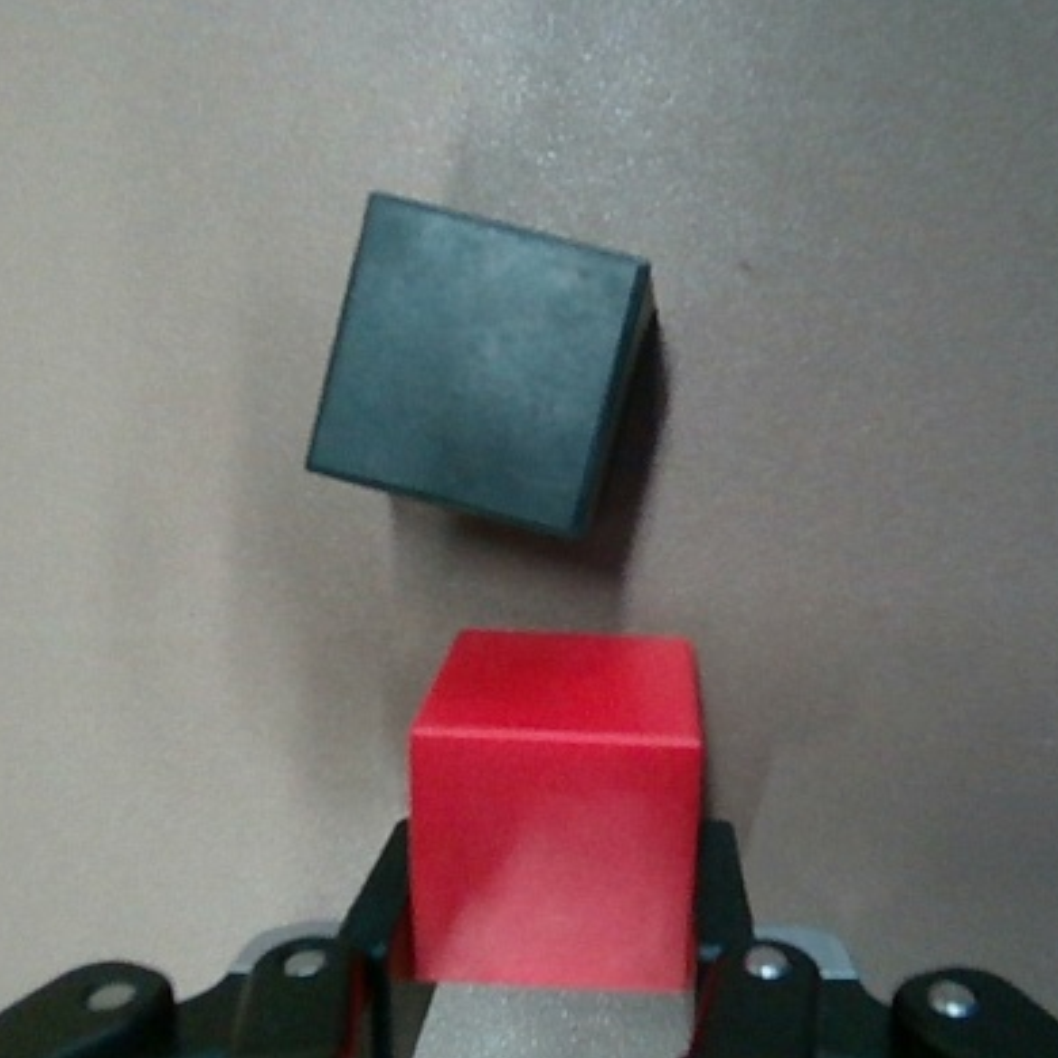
length (the red cube near x=560, y=807) - 50 mm
distance between the black cube near x=484, y=362 and the red cube near x=560, y=807 - 56 mm
grip width for the red cube near x=560, y=807 - 36 mm
